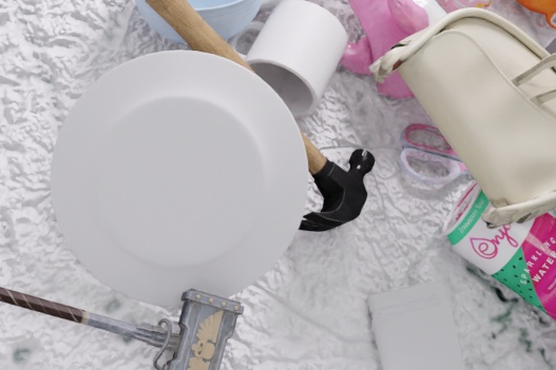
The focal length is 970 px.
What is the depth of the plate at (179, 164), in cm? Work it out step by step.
Endpoints: (50, 179), (309, 179)
Physical span ≈ 24.2 cm
Apparent span = 309 − 50 = 259 px
Distance = focal length × physical span ÷ apparent span = 970 × 24.2 ÷ 259 = 90.6 cm
